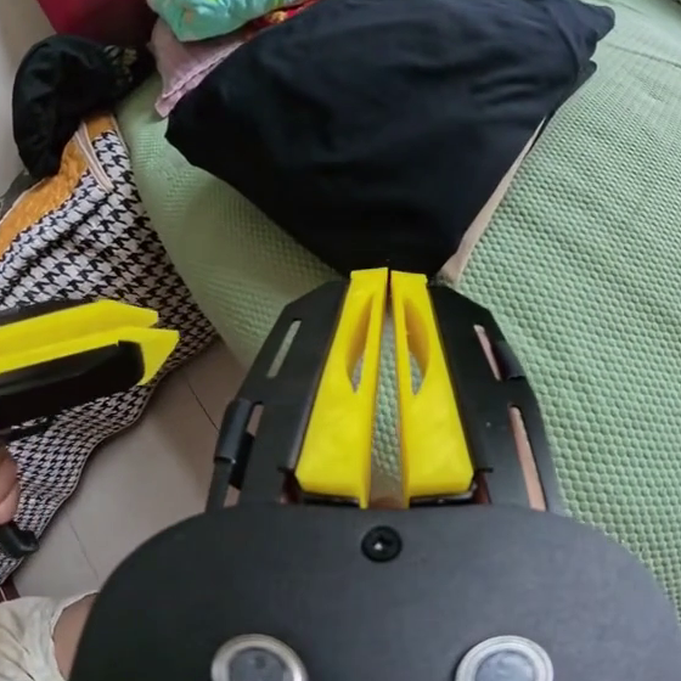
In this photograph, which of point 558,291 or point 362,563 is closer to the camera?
point 362,563

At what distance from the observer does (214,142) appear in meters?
0.231

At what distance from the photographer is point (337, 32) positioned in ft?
0.622

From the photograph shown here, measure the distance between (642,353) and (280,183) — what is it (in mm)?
273

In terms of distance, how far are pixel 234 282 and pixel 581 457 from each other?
281 mm

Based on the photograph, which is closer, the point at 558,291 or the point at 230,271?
the point at 558,291

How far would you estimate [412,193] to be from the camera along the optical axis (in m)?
0.191

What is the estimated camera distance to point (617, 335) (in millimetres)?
173

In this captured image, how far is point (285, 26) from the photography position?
0.202 meters

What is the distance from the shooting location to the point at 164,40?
0.366 meters

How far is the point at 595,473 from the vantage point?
15.4cm

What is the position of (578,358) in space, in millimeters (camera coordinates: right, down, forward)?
(146, 16, 177)

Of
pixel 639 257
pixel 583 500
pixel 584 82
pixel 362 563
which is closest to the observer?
pixel 362 563

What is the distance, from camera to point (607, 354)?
17.2 cm

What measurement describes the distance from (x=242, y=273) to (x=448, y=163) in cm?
18.1

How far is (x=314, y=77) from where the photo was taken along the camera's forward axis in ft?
0.629

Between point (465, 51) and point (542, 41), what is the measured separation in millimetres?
71

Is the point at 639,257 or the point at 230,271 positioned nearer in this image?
the point at 639,257

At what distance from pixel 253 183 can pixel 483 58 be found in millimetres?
196

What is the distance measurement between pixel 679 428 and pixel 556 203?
0.608 feet

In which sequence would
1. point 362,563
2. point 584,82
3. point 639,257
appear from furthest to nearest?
point 584,82 → point 639,257 → point 362,563

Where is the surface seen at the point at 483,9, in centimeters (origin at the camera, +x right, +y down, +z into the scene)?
(10.7, -26.4, 16.9)

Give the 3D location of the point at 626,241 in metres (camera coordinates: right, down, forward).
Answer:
(0.210, -0.067, 0.183)
